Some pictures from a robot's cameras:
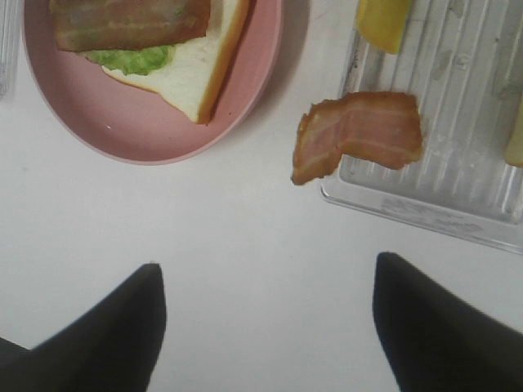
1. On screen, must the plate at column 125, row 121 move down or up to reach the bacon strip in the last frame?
up
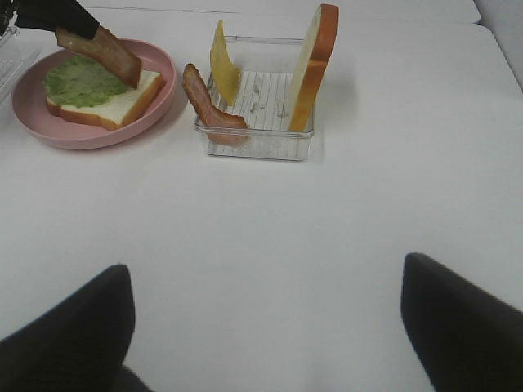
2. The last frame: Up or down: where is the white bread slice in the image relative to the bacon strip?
down
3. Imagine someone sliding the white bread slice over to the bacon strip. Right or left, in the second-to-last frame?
left
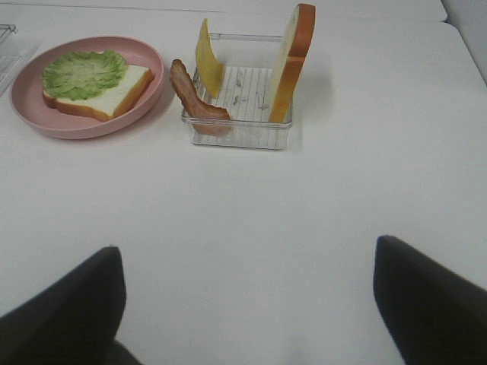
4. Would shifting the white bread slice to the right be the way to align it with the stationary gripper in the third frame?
yep
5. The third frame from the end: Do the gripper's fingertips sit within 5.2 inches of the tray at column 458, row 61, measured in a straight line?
nope
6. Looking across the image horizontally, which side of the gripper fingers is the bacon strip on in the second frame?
left
